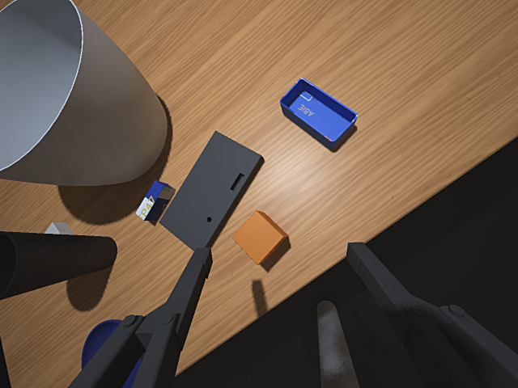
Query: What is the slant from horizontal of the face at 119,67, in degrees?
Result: around 87°
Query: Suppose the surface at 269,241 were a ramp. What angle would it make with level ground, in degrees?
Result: around 0°
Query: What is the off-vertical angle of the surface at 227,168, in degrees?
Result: around 90°
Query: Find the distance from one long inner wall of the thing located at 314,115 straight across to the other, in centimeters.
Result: around 3.6 cm
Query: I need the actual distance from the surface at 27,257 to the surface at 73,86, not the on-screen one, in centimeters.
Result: around 16.6 cm
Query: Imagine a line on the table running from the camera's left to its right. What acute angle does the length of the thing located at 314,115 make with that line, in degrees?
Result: around 45°
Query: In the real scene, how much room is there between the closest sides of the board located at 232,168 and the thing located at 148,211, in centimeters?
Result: around 1.4 cm
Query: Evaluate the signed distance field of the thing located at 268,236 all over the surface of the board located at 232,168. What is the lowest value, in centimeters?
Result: around 2.9 cm
